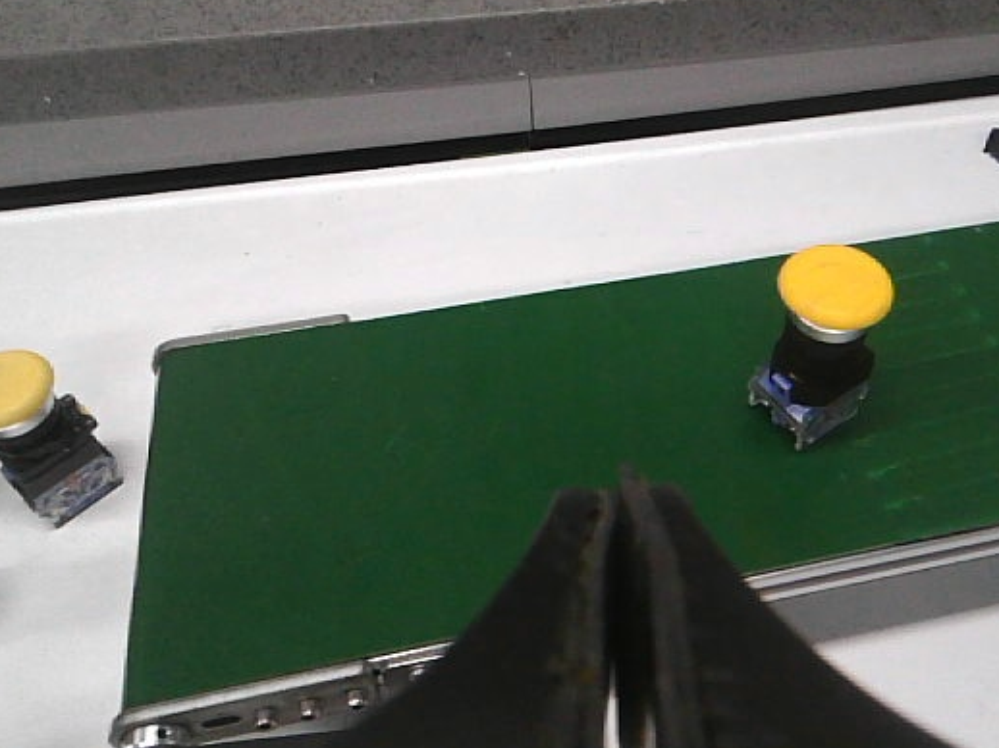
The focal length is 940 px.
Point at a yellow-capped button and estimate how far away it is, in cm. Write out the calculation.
Location: (834, 284)
Endpoints: (780, 287), (893, 287)
Size in pixels = 893 − 780 = 113 px
Physical size ≈ 3.7 cm
Distance = focal length × physical size ÷ size in pixels = 940 × 3.7 ÷ 113 = 30.8 cm
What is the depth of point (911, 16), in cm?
55.8
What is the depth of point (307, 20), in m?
0.503
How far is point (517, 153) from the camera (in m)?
0.589
